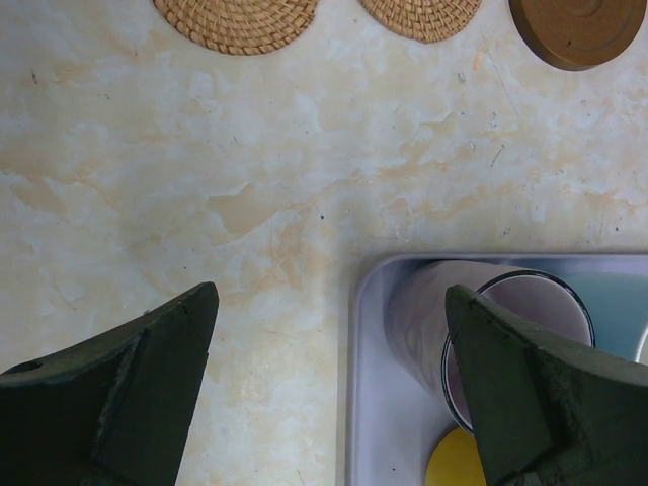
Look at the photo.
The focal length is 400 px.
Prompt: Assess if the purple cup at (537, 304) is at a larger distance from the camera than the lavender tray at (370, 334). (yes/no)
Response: no

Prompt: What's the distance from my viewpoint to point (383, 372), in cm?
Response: Looks like 27.1 centimetres.

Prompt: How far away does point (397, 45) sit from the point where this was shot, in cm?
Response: 26.3 centimetres.

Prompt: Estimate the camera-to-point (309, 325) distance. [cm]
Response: Somewhere near 26.1 centimetres.

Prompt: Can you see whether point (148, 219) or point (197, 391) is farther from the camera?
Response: My answer is point (148, 219).

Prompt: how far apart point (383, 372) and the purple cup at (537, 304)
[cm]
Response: My estimate is 10.9 centimetres.

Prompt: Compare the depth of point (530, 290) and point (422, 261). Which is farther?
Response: Point (422, 261) is more distant.

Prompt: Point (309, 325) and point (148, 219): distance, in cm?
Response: Straight line: 12.0 centimetres.

